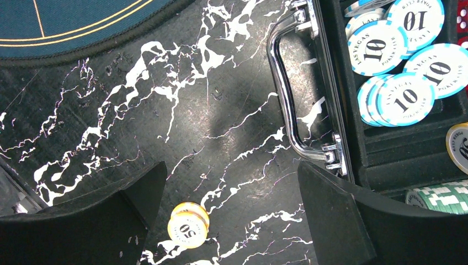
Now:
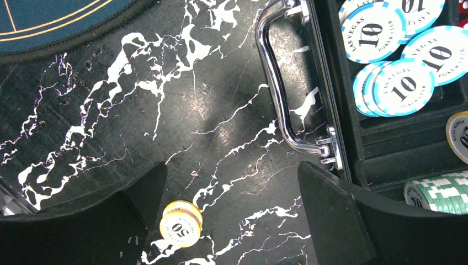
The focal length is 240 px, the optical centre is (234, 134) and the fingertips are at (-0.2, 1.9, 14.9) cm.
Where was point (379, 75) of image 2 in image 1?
[382, 87]
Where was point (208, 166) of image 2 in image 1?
[217, 169]
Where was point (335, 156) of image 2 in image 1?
[340, 162]
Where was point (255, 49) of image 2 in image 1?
[266, 60]
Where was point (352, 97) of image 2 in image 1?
[357, 106]
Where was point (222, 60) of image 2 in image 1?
[234, 69]
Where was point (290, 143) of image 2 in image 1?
[297, 149]
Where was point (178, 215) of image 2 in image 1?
[186, 216]
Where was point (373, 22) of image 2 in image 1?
[378, 38]
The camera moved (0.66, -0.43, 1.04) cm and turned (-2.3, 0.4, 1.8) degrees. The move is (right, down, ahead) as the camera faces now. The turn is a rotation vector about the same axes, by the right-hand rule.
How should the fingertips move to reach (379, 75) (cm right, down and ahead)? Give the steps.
Same point in image 1: (382, 87)
Lens distortion: small
With the camera's turn undone = (382, 87) rotated by (2.3, -0.4, -1.8) degrees = (379, 72)
Parallax in y = 72 - 75 = -3 px, too small to triangulate
Depth by eye ≈ 16.6 cm
Right of the camera = (x - centre x) * depth / focal length = (379 - 234) * 16.6 / 240 = 10.0 cm
Down from the camera = (y - centre y) * depth / focal length = (75 - 134) * 16.6 / 240 = -4.1 cm
Offset = (right, down, depth) - fingertips = (10.0, -4.1, 16.6) - (-0.2, 1.9, 14.9) = (10.2, -6.0, 1.7) cm
Between the fingers? no
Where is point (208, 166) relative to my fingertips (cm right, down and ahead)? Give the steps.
Same point in image 1: (217, 169)
Lens distortion: small
With the camera's turn undone = (217, 169) rotated by (2.3, -0.4, -1.8) degrees = (216, 160)
Parallax in x = 216 - 208 = 8 px, too small to triangulate
Depth by eye ≈ 22.0 cm
Right of the camera = (x - centre x) * depth / focal length = (208 - 234) * 22.0 / 240 = -2.4 cm
Down from the camera = (y - centre y) * depth / focal length = (166 - 134) * 22.0 / 240 = 2.9 cm
Offset = (right, down, depth) - fingertips = (-2.4, 2.9, 22.0) - (-0.2, 1.9, 14.9) = (-2.2, 1.0, 7.1) cm
Between the fingers? no
